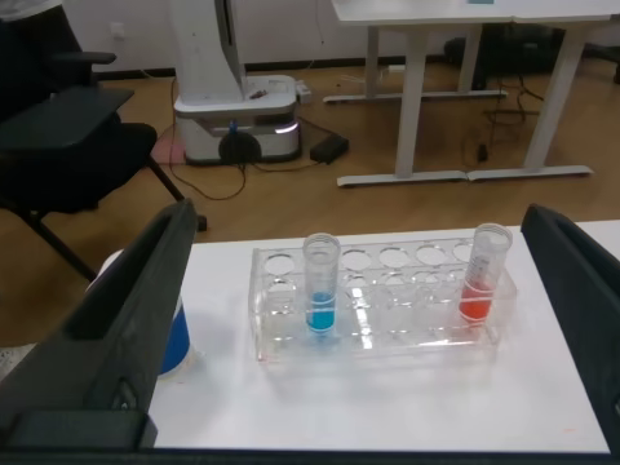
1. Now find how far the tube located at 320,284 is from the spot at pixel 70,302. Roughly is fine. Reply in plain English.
Estimated: 4 feet.
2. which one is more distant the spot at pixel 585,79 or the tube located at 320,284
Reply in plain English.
It's the spot at pixel 585,79.
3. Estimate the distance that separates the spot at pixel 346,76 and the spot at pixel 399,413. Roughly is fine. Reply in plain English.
Straight line: 10 feet.
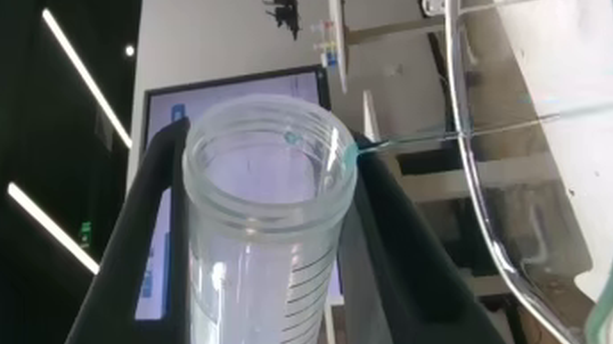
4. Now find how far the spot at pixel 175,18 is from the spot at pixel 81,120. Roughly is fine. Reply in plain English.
Estimated: 7 feet.
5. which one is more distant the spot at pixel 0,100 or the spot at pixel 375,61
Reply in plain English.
It's the spot at pixel 0,100.
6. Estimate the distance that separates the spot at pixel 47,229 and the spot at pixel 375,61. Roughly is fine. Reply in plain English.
Straight line: 11 feet.
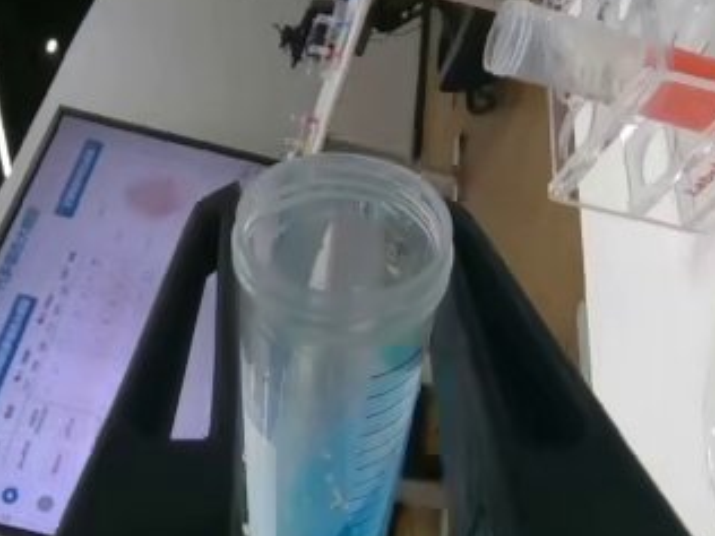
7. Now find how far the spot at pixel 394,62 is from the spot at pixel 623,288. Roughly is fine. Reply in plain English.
Estimated: 15 feet.
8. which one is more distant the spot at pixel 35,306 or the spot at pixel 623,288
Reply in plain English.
It's the spot at pixel 35,306.
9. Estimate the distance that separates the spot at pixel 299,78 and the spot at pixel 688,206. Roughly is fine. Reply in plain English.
Straight line: 13 feet.
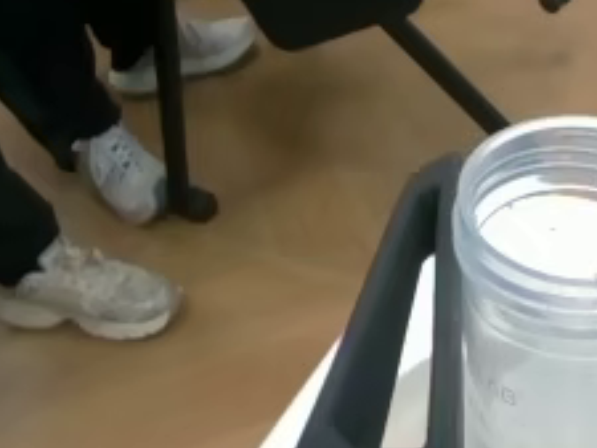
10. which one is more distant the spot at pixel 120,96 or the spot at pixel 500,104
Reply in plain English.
It's the spot at pixel 120,96.
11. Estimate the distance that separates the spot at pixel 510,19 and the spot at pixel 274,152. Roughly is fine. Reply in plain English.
Straight line: 2 feet.
